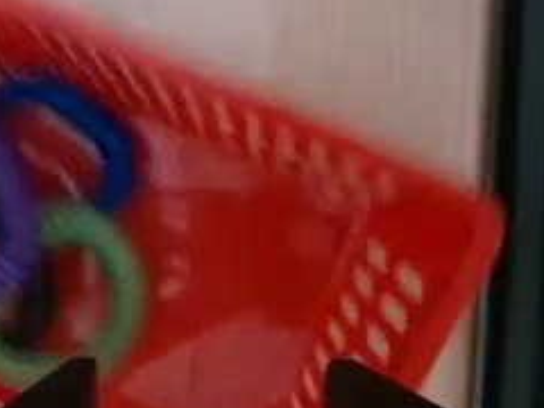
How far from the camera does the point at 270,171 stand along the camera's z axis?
0.209 metres

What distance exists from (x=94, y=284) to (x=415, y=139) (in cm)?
10.1

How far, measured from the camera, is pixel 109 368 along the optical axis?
20.6 cm

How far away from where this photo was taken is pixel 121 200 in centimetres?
19.7

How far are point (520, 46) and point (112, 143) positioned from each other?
0.110 metres

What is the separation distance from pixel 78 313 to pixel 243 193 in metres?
0.059

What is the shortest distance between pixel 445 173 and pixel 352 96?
0.111 ft

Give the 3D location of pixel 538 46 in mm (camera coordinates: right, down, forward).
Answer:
(67, -40, 209)

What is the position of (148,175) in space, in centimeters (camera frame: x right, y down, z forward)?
(-3.6, -0.8, 20.8)

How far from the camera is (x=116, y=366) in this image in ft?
0.680

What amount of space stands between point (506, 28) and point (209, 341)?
117 millimetres

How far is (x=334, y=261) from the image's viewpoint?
0.213 meters

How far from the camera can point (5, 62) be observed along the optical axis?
0.193m

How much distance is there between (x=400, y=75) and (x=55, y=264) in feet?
0.365

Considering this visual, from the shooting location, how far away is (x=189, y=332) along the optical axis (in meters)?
0.214

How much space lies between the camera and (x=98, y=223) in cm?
19.3

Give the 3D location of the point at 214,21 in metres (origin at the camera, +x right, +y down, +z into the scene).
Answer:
(-0.018, -0.053, 0.218)

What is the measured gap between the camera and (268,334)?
0.703 ft
